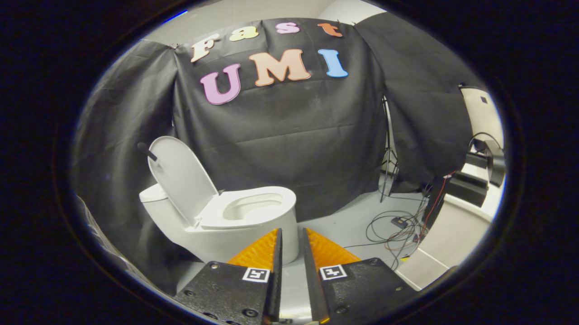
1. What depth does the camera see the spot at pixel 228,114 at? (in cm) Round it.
74 centimeters.
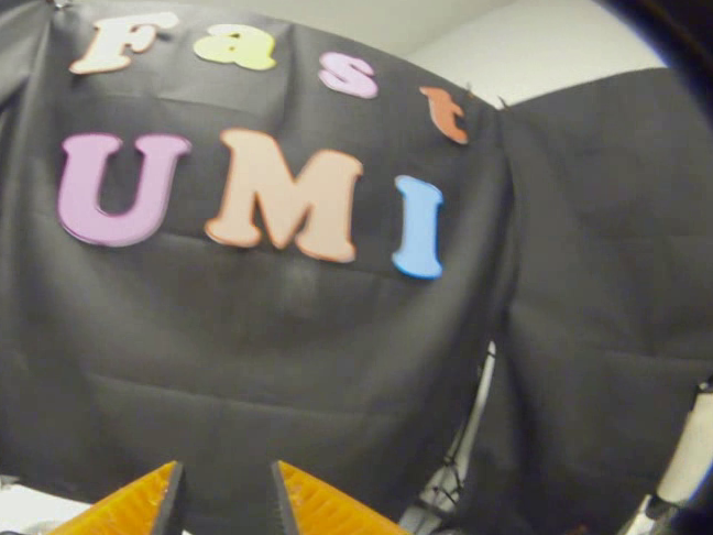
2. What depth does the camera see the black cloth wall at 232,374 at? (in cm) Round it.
63 centimeters.
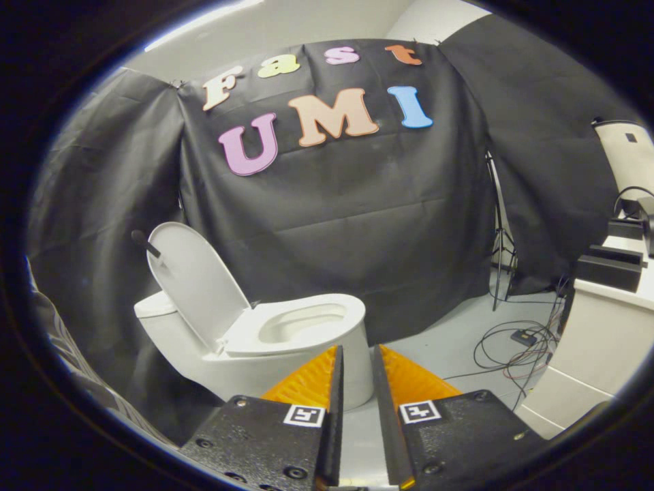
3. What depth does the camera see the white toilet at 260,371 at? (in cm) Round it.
50 centimeters.
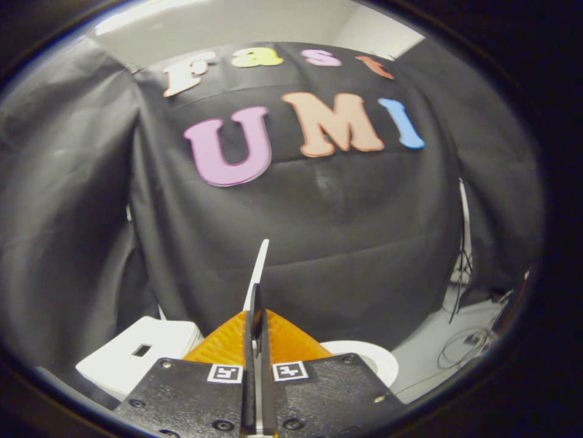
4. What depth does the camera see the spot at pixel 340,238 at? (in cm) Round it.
57 centimeters.
